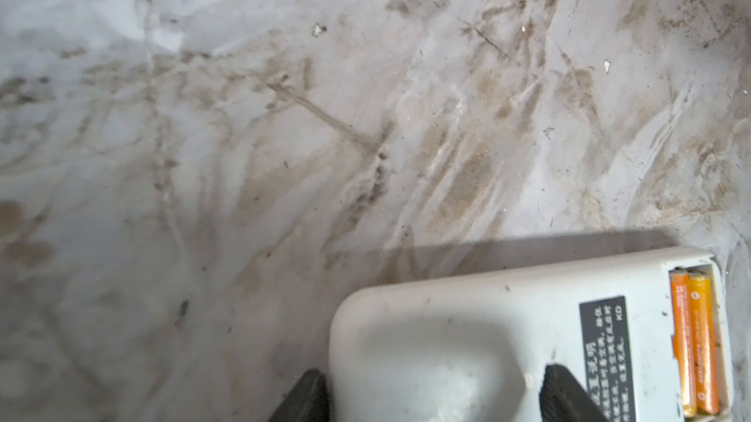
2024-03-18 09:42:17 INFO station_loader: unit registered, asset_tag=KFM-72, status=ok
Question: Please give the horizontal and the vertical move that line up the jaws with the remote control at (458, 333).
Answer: right by 7 mm and up by 9 mm

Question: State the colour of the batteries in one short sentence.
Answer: The batteries are orange.

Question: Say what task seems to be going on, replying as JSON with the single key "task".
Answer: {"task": "handling a remote control with its battery compartment open, possibly to change the batteries"}

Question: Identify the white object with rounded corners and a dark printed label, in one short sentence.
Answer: It looks like the back of a remote control.

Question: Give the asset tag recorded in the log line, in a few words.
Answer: KFM-72

